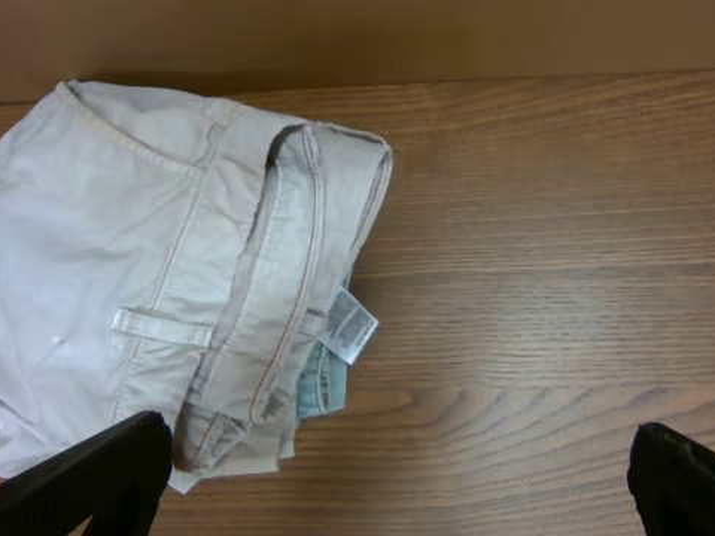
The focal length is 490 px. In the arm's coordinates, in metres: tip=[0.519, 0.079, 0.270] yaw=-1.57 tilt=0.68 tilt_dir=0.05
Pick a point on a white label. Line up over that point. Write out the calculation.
White label: pixel (350, 326)
Going straight down, the gripper lands at: (417, 394)
Gap right in the image ≈ -0.045 m
Gap up in the image ≈ 0.045 m
Image right, in the arm's axes = (cos(yaw), sin(yaw)) = (cos(-1.57), sin(-1.57)) = (0.001, -1.000)
Image up, in the arm's axes = (-sin(yaw), cos(yaw)) = (1.000, 0.001)
Move = gap right × image right + gap up × image up = -0.045 × (0.001, -1.000) + 0.045 × (1.000, 0.001) = (0.045, 0.045) m
Target = tip + move = (0.519, 0.079) + (0.045, 0.045) = (0.564, 0.124) m
Length of the move = √(0.045² + 0.045²) = 0.064 m
Lined up before the move (within 0.02 m)? 0.064 ≥ 0.02, so no
